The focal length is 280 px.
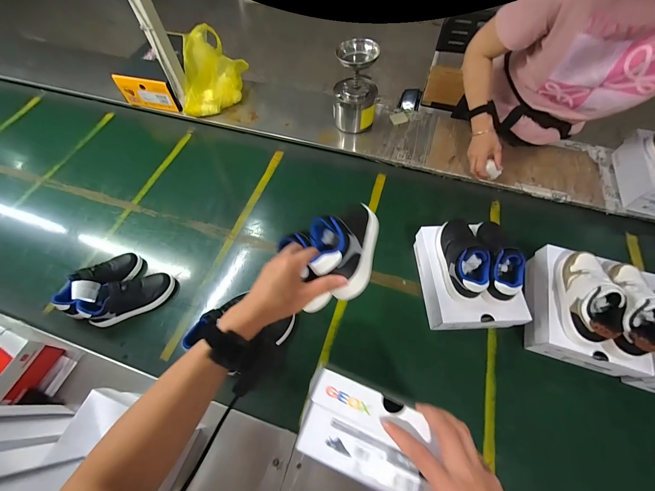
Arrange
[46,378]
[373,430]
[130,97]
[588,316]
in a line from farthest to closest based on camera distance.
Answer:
1. [130,97]
2. [46,378]
3. [588,316]
4. [373,430]

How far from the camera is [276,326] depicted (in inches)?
25.68

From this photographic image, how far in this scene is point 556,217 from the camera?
0.881 meters

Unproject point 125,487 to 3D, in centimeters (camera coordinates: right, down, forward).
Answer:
(-18.2, 21.8, 25.6)

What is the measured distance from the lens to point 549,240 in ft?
3.096

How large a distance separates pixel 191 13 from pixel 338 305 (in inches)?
85.28

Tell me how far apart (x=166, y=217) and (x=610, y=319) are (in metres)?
1.075

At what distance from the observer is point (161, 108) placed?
98.4 centimetres

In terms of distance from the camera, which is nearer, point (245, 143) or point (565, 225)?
point (565, 225)

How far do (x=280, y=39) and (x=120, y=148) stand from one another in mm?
1458

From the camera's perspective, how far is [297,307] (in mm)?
365

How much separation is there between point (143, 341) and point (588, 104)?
1.178 metres

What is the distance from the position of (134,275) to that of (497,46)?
3.533 ft

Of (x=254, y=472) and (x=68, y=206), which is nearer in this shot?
(x=254, y=472)

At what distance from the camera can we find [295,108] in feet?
3.461

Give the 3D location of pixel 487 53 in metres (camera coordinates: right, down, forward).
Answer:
(0.400, -0.481, 0.710)

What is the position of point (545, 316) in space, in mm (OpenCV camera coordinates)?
(463, 151, 604)

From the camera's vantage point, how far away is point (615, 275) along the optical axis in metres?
0.600

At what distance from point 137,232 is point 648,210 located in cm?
140.9

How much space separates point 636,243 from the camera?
76.3 cm

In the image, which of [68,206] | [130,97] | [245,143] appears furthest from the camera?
[245,143]

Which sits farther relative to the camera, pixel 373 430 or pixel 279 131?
pixel 279 131

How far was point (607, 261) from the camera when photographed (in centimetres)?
63.7
